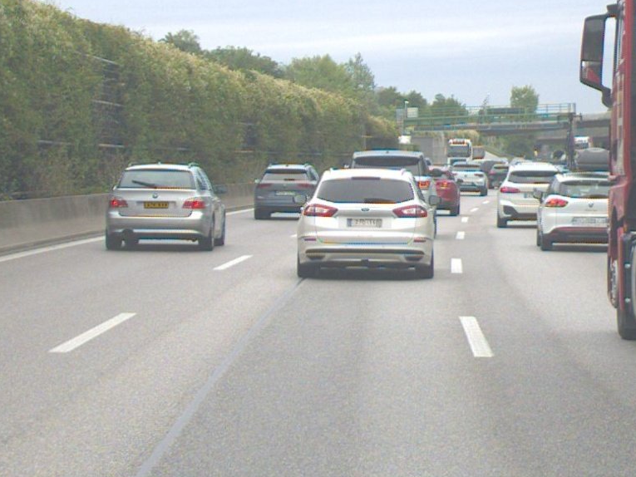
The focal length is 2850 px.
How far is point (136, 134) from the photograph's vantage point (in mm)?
67421

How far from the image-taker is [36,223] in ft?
160

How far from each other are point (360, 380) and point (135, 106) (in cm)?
4850

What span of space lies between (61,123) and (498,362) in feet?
109

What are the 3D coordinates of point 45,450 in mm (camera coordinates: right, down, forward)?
(-1439, 1113, 15091)

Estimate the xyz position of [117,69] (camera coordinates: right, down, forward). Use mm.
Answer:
(-4485, -3761, 63848)

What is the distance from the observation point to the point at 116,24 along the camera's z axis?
66482mm

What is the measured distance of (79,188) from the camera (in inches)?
2197

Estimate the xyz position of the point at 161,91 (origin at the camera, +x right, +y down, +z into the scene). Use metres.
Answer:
(-3.91, -3.66, 71.42)

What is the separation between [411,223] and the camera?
1422 inches

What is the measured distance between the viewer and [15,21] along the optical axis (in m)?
47.9

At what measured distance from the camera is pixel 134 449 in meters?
15.0

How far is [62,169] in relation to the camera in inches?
2172

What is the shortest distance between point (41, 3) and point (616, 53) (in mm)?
28472

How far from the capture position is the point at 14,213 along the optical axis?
46397 mm
